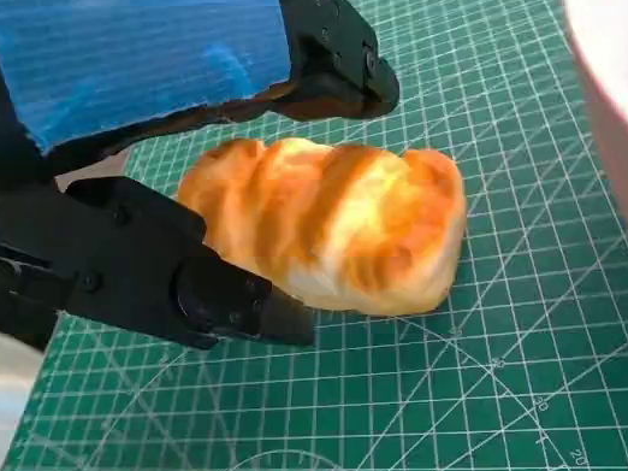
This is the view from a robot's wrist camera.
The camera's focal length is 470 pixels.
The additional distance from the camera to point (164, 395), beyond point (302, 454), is 3.2 centimeters.
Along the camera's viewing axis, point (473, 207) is 18.2 centimeters out.
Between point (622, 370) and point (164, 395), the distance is 15.6 centimeters.
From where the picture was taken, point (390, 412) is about 15.2 centimeters away.
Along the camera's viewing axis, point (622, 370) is 13.5 centimeters out.
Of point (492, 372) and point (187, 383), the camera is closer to point (492, 372).
